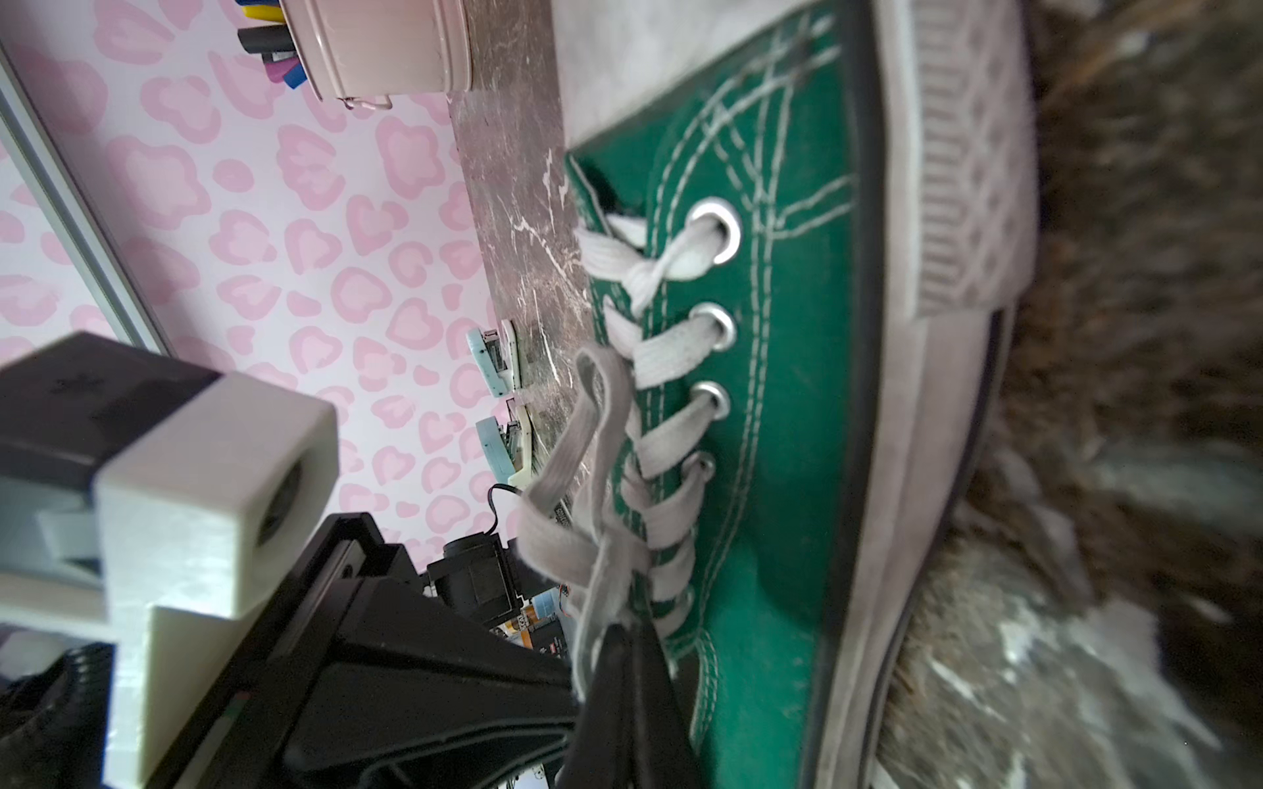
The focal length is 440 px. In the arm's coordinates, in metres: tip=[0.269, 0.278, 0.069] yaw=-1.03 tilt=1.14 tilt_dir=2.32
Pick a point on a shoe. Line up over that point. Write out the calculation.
Shoe: pixel (800, 166)
Going straight down, the gripper lands at: (741, 588)
Gap right in the image ~ -0.008 m (measured in the arm's xy plane; from this camera angle, the point appears right of the landing spot)
Gap up in the image ~ 0.085 m
Image right, in the arm's axes = (cos(yaw), sin(yaw)) = (cos(-1.03), sin(-1.03)) = (0.515, -0.857)
Image up, in the arm's axes = (-sin(yaw), cos(yaw)) = (0.857, 0.515)
Move = gap right * image right + gap up * image up = -0.008 * (0.515, -0.857) + 0.085 * (0.857, 0.515) = (0.069, 0.051) m
Target = tip + move = (0.269, 0.278) + (0.069, 0.051) = (0.338, 0.329) m
Length of the move = sqrt(0.069**2 + 0.051**2) = 0.086 m
Lined up already (within 0.02 m)? 0.086 >= 0.02, so no
